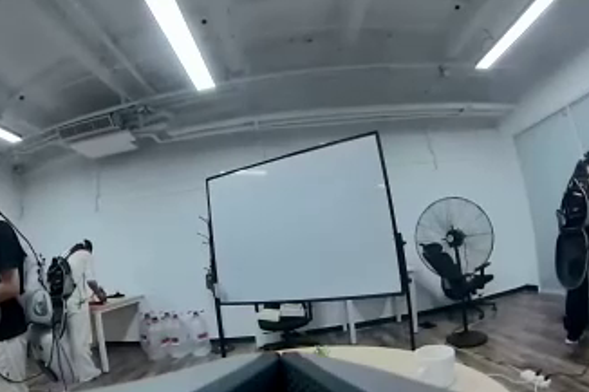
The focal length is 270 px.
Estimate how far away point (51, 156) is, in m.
3.81
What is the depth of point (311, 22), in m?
2.83
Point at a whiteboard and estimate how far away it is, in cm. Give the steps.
Pixel: (308, 221)
Edges: (293, 155), (312, 300)
Size in pixels = √((312 − 293)² + (300 − 155)²) = 146 px
Actual size ≈ 86.7 cm
Distance from the camera = focal length × actual size ÷ size in pixels = 270 × 86.7 ÷ 146 = 160.3 cm
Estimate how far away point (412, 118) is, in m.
3.36
